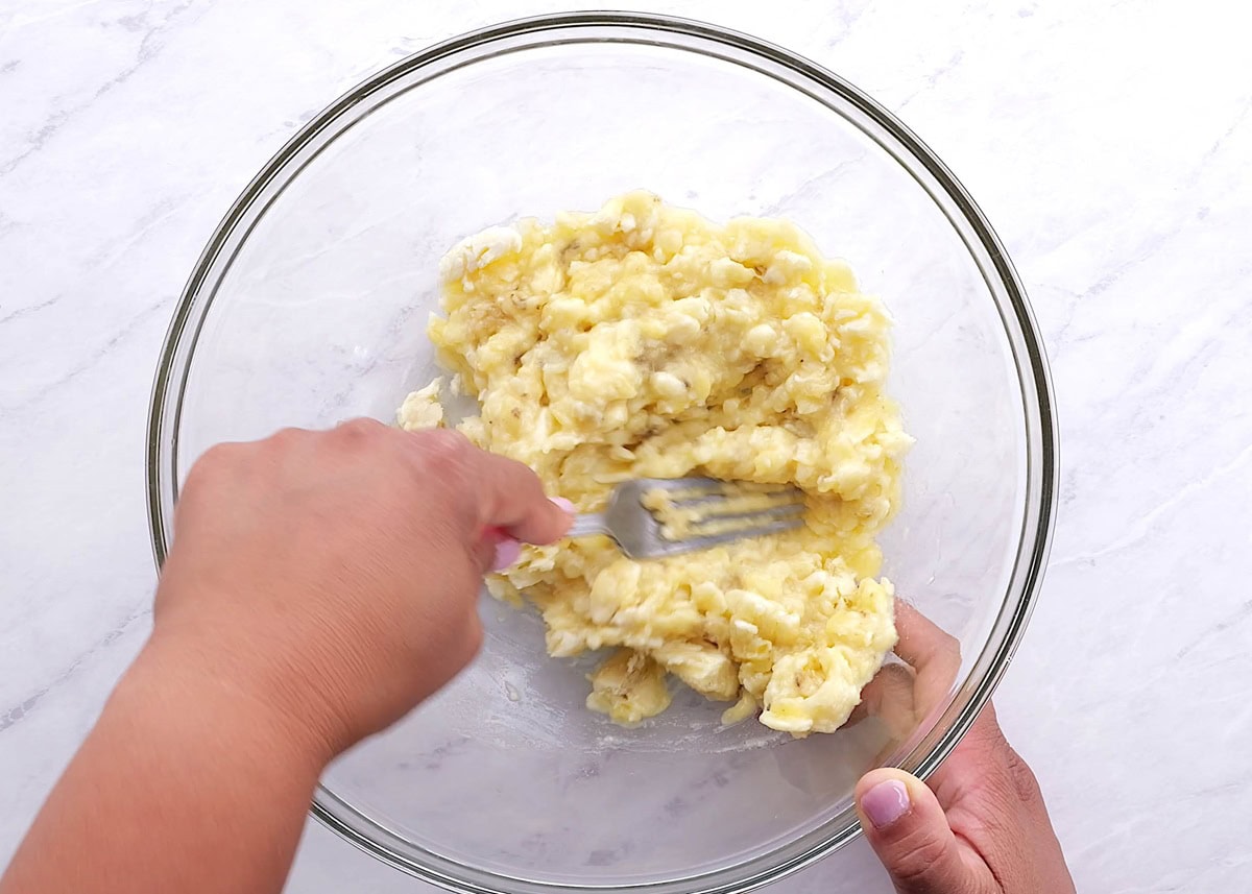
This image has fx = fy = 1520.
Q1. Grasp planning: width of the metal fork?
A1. 2.1 centimetres.

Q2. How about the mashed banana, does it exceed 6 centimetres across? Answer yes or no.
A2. Yes.

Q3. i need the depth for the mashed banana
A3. 45.2 centimetres.

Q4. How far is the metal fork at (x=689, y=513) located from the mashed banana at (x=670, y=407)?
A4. 3.2 centimetres.

